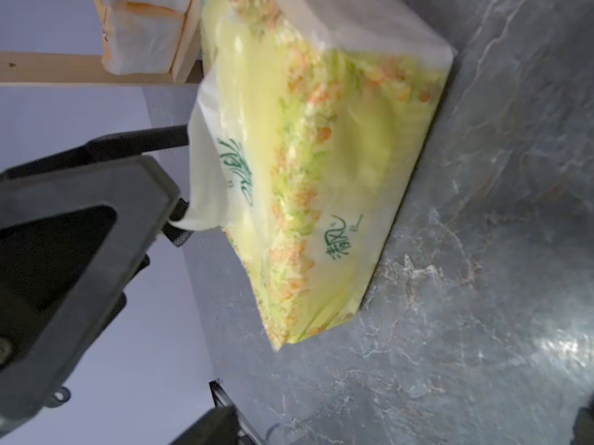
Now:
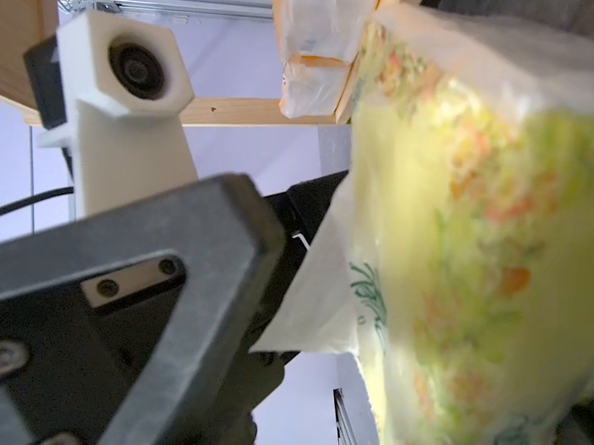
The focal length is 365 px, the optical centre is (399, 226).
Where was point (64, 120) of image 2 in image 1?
out of view
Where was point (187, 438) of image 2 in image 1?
moved
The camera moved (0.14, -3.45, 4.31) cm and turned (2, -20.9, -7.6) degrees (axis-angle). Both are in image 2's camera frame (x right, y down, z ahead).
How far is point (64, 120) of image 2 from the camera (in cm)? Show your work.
Match in image 1: out of view, so can't triangulate
Depth by eye ~ 11.5 cm
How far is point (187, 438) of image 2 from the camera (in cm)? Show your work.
Match in image 1: it moved, so can't triangulate
Depth by eye ~ 7.2 cm
